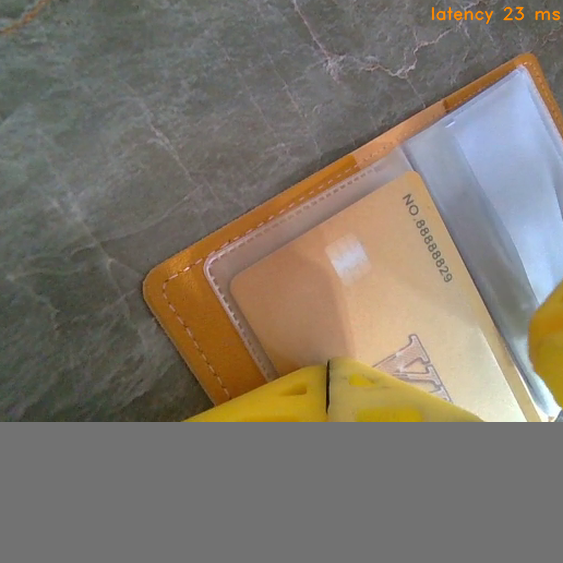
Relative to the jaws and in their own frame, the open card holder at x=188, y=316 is 2.9 cm left, 1.8 cm up and 0.1 cm back.
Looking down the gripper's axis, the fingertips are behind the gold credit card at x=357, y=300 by 1.2 cm.
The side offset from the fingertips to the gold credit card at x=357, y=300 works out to 0.5 cm right.
